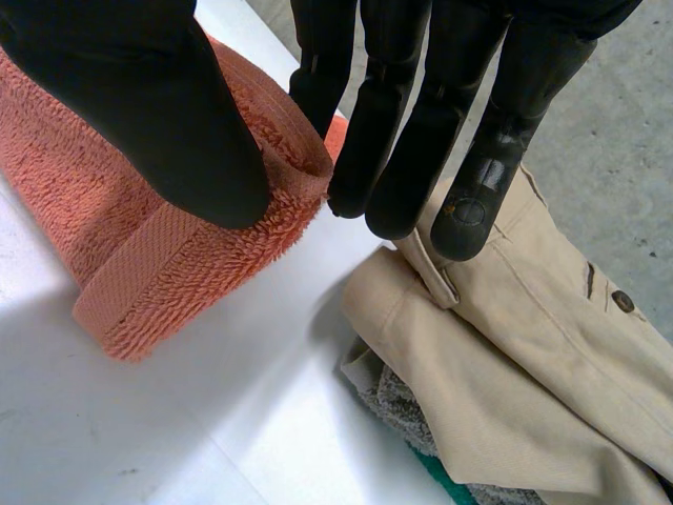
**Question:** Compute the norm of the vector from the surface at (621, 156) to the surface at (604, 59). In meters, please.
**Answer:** 0.128

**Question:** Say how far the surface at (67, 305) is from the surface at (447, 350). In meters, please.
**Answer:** 0.171

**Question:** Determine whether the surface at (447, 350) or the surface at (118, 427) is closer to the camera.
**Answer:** surface at (118, 427)

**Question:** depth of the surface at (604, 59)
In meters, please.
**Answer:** 0.527

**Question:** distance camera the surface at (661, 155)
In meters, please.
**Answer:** 0.537

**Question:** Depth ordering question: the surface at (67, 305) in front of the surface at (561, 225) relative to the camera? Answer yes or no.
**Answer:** Yes

